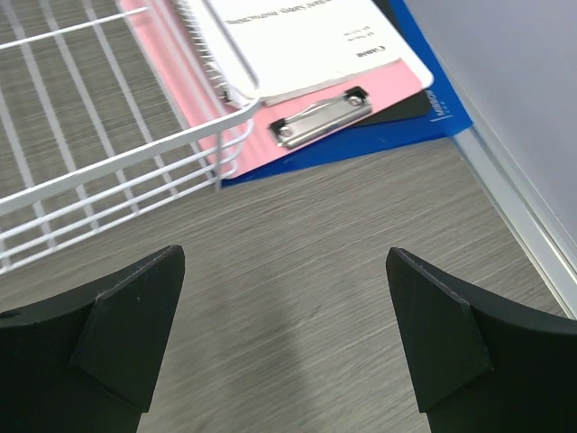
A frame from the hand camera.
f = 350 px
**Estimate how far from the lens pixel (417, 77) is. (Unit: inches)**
13.4 in

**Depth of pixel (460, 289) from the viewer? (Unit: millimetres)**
98 mm

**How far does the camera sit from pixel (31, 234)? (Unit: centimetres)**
26.3 cm

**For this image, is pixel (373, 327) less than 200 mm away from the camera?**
No

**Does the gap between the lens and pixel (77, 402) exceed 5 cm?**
Yes

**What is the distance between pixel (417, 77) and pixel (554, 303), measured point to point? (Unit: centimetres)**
23.3 cm

